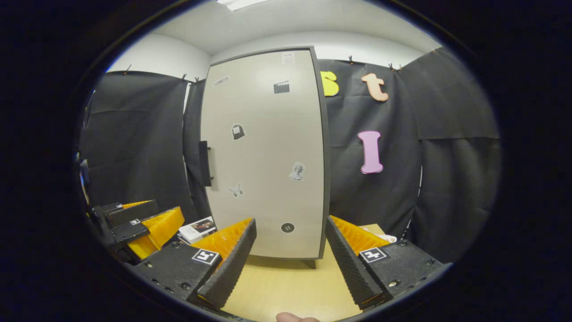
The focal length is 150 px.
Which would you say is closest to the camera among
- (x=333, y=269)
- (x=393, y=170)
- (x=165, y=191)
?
(x=333, y=269)

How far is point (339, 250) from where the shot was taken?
9.6cm

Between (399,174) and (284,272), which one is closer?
(284,272)

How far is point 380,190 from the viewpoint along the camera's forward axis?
0.879m

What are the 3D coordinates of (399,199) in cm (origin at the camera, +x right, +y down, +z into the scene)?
(87.0, 30.5, 82.8)

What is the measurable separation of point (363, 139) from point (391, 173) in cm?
35.5

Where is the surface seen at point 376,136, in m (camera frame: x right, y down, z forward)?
(0.653, -0.234, 0.881)

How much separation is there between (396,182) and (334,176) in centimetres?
50.8

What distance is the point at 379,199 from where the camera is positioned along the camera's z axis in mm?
880

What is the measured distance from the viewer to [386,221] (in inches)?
33.70

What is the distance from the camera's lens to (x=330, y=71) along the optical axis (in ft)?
3.106

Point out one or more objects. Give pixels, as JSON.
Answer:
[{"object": "booklet", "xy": [199, 229]}, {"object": "cabinet door", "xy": [268, 157]}, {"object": "handle", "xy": [204, 163]}]

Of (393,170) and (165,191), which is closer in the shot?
(165,191)

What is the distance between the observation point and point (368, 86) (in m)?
0.877

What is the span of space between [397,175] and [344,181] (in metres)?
0.431

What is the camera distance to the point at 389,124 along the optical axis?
84.8cm

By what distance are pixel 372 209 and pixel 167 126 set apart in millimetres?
1681

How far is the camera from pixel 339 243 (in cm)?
9.8
